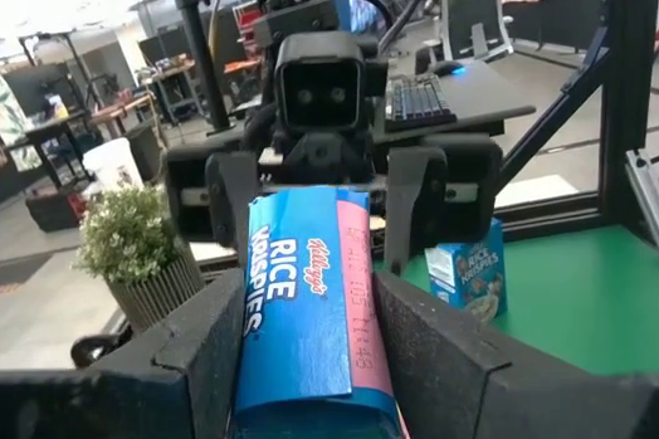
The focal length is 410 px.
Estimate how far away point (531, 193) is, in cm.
66.6
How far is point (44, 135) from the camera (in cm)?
390.9
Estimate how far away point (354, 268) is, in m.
0.10
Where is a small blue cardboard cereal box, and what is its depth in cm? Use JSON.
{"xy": [464, 264], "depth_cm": 41.6}
